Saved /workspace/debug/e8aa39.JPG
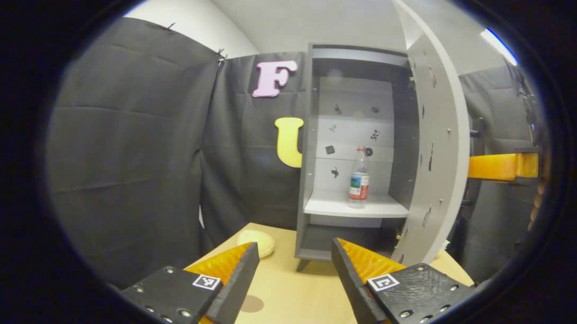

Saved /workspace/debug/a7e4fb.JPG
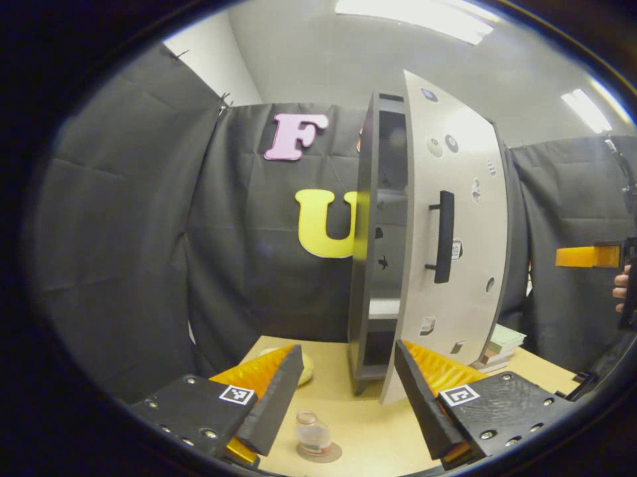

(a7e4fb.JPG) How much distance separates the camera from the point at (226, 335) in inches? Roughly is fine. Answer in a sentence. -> The point at (226, 335) has a depth from the camera of 34 in.
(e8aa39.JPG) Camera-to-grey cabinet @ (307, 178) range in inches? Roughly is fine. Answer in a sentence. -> The camera is separated from the grey cabinet @ (307, 178) by 21 in.
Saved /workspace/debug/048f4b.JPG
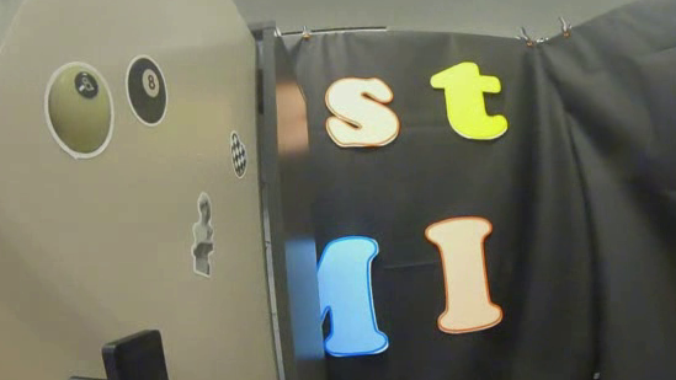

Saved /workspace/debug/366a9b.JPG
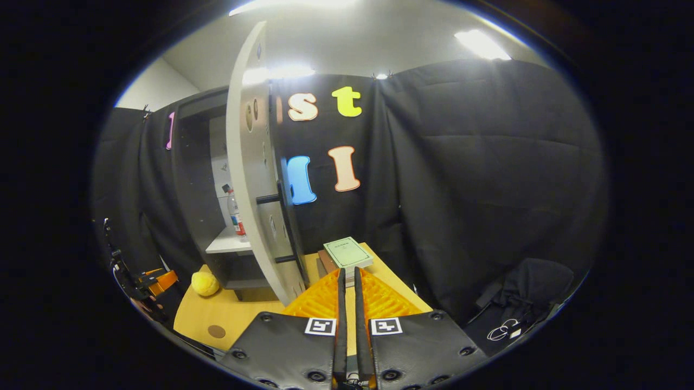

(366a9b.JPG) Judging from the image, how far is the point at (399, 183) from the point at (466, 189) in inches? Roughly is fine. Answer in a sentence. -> The distance from the point at (399, 183) to the point at (466, 189) is 17 in.
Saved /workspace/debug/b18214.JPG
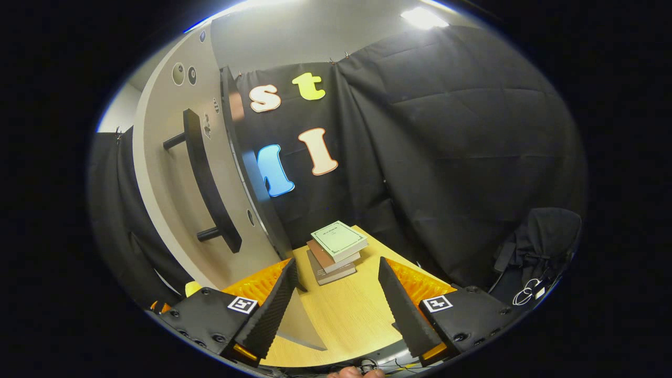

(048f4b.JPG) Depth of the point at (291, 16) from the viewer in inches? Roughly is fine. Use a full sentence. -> The distance between the camera and the point at (291, 16) comes out to 49 in.
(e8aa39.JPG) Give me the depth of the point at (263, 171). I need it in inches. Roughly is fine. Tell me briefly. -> The point at (263, 171) is at a depth of 39 in.
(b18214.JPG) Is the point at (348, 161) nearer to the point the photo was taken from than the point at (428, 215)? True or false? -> False.
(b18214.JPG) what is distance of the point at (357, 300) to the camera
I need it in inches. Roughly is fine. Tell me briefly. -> The depth of the point at (357, 300) is 20 in.
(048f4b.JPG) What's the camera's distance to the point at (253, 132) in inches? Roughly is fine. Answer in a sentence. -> Measured from the camera, the point at (253, 132) is 16 in away.
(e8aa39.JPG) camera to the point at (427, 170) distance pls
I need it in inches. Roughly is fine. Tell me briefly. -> The scene depth at the point at (427, 170) is 13 in.
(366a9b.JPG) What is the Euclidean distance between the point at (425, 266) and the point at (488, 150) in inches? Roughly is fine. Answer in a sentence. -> Measured point to point, the point at (425, 266) and the point at (488, 150) are 34 in apart.
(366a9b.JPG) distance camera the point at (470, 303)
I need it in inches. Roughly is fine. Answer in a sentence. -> The point at (470, 303) appears at a camera distance of 29 in.
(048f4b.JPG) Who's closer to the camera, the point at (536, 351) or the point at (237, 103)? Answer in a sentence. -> Between the point at (536, 351) and the point at (237, 103), the one more in the foreground is the point at (237, 103).
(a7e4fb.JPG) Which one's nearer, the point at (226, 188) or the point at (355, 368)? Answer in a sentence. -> Of the point at (226, 188) and the point at (355, 368), the shallower in depth is the point at (355, 368).
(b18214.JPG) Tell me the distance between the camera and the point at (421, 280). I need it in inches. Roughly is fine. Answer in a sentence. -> The point at (421, 280) appears at a camera distance of 4 in.
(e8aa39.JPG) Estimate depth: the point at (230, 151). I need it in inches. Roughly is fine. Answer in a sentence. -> From the lens, the point at (230, 151) is about 40 in away.
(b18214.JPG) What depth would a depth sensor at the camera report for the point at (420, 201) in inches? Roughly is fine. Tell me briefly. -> The point at (420, 201) sits 34 in from the camera.
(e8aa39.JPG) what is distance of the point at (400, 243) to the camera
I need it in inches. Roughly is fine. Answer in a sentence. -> The range from the camera to the point at (400, 243) is 15 in.
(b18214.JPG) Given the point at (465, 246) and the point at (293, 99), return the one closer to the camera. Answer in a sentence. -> In the comparison between the point at (465, 246) and the point at (293, 99), the closer to the camera is the point at (465, 246).
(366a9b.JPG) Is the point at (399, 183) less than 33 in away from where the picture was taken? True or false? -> False.
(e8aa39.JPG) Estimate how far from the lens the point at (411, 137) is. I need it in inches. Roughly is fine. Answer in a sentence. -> In camera coordinates, the point at (411, 137) has a depth of 19 in.
